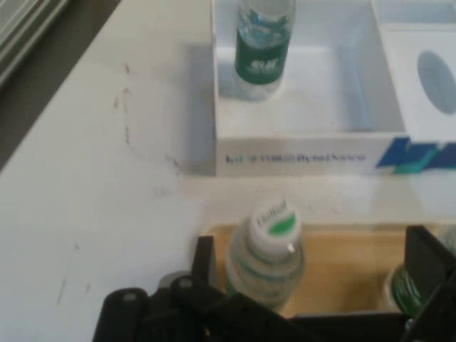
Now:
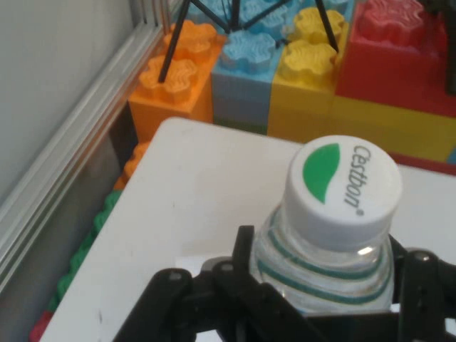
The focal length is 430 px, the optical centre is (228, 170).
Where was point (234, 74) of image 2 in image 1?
out of view
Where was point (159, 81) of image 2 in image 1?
out of view
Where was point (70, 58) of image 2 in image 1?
out of view
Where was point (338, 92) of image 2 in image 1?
out of view
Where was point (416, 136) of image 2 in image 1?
out of view
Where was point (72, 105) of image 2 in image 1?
out of view
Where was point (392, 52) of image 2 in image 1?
out of view
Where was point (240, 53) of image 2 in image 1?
out of view
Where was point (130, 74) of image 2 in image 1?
out of view
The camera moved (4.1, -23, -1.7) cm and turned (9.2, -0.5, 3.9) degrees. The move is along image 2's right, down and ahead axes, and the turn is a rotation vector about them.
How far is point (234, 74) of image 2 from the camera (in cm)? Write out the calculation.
Same point in image 1: out of view, so can't triangulate
Depth by eye: about 102.0 cm
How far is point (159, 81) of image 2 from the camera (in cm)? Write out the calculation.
Same point in image 1: out of view, so can't triangulate
Depth by eye: about 90.8 cm
